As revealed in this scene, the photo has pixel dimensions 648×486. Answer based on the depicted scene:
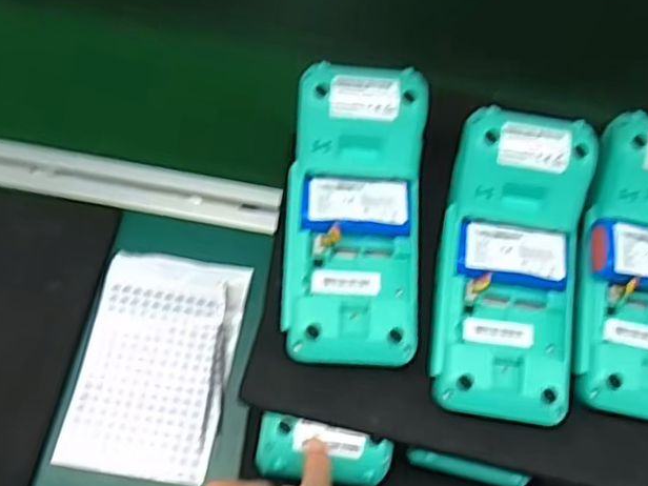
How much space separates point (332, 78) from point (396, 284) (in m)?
0.128

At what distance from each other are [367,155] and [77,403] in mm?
294

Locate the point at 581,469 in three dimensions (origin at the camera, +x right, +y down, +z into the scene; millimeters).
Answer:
(145, 128, 385)

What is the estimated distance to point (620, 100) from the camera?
2.853 feet

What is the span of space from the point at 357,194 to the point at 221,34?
103.2cm

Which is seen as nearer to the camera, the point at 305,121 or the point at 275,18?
the point at 305,121

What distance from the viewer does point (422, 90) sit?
399 millimetres

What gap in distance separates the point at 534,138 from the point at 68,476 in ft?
1.315

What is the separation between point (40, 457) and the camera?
1.680 ft

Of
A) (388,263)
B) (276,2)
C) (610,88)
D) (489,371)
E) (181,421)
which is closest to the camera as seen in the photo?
(489,371)

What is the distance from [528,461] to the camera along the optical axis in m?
0.390

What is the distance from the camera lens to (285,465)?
395mm

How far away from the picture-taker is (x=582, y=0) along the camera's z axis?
83.9cm

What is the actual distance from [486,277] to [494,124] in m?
0.089

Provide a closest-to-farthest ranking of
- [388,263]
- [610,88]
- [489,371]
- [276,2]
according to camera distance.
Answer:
[489,371] < [388,263] < [610,88] < [276,2]

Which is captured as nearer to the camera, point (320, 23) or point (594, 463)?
point (594, 463)

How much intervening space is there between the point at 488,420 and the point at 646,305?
0.120m

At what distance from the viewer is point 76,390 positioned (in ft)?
1.725

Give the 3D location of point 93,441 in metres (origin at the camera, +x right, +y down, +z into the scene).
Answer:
(-0.169, 0.145, 0.518)

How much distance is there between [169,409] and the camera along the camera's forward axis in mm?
528

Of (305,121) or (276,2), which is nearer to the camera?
(305,121)

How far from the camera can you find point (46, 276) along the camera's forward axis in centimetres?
54.6

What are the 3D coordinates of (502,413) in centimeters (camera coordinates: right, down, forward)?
(9.8, 9.3, 37.4)
